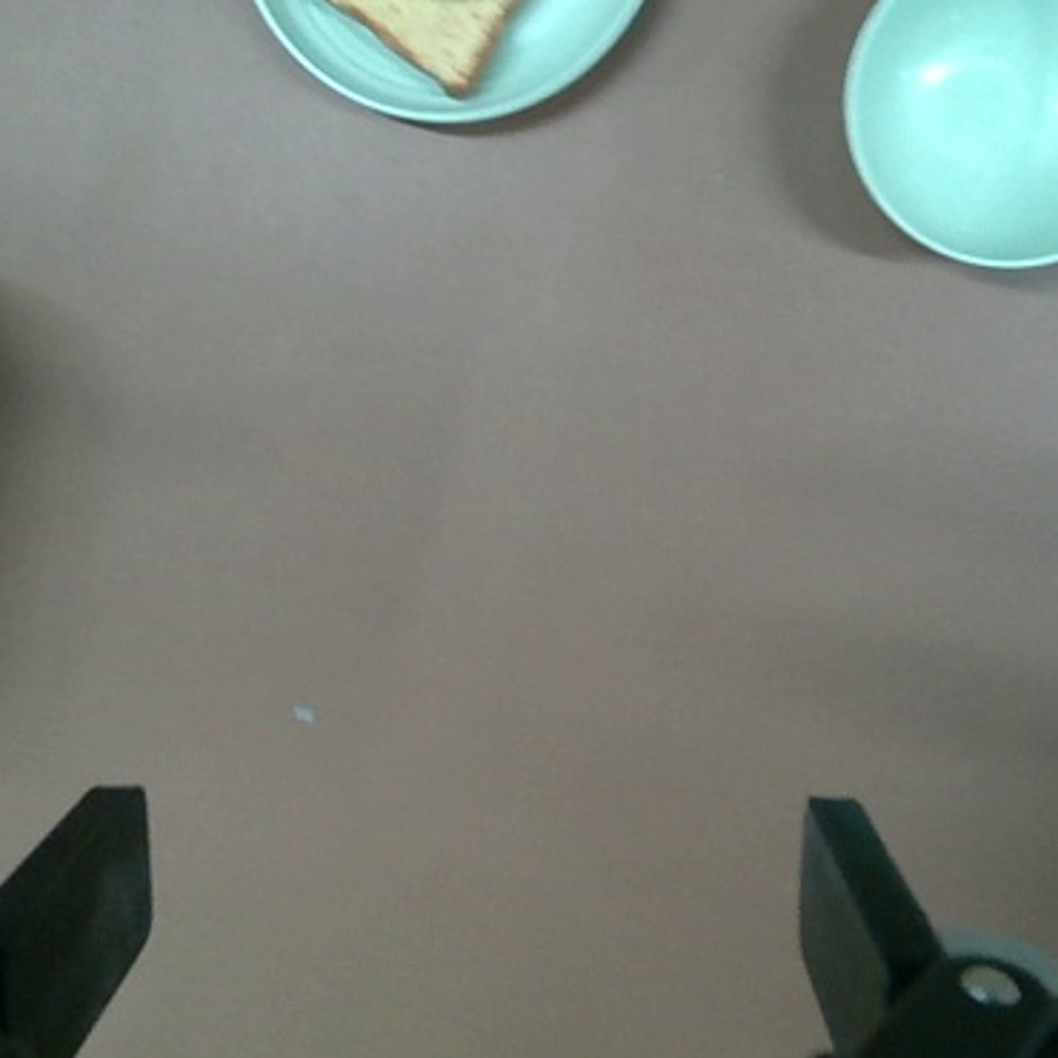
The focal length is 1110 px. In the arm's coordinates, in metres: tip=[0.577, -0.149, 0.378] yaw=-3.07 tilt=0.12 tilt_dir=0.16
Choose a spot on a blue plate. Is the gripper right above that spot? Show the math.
Blue plate: at (584, 4)
Spot straight below the gripper: (616, 489)
Offset right in the image: about -0.010 m
Offset up in the image: about 0.223 m
Image right, in the arm's axes = (cos(yaw), sin(yaw)) = (cos(-3.07), sin(-3.07)) = (-0.997, -0.072)
Image up, in the arm's axes = (-sin(yaw), cos(yaw)) = (0.072, -0.997)
Move = offset right * image right + offset up * image up = -0.010 * (-0.997, -0.072) + 0.223 * (0.072, -0.997) = (0.026, -0.222) m
Target = tip + move = (0.577, -0.149) + (0.026, -0.222) = (0.603, -0.371) m
Distance to move = sqrt(0.026^2 + (-0.222)^2) = 0.224 m
Lined up (within 0.02 m)? 0.224 >= 0.02, so no
